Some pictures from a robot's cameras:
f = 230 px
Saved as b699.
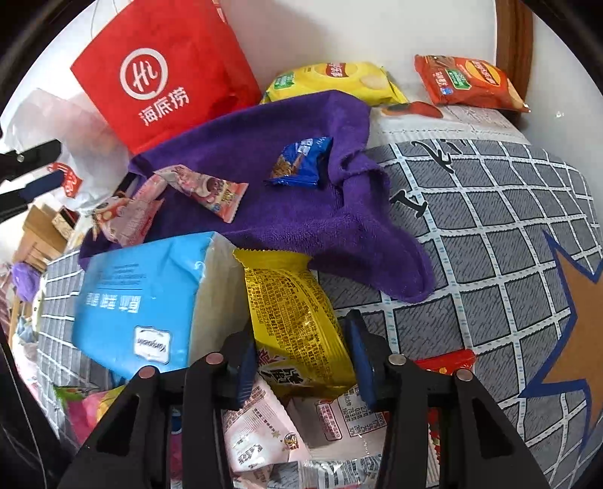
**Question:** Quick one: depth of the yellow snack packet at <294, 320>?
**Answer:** 3.8 inches

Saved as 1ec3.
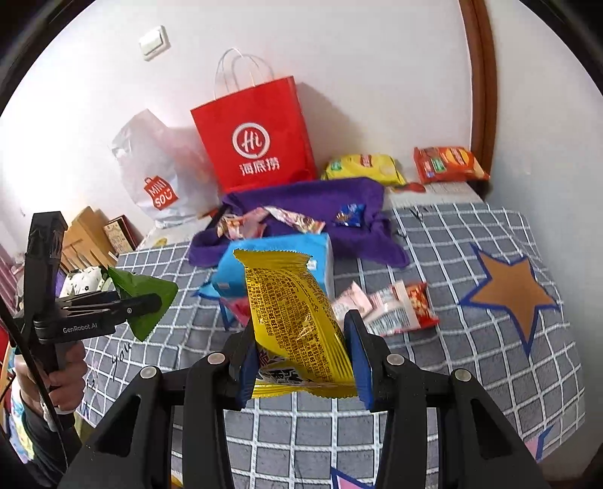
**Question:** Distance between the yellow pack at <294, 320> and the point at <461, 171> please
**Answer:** 22.1 inches

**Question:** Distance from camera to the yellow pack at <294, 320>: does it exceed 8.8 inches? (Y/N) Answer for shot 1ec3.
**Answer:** N

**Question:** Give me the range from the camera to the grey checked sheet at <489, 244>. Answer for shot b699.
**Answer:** 4.8 inches

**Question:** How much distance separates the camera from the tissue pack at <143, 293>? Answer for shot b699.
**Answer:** 3.8 inches

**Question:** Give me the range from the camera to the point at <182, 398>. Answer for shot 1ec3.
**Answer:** 2.5 inches

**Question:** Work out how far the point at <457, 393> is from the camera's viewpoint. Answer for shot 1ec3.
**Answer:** 2.1 inches

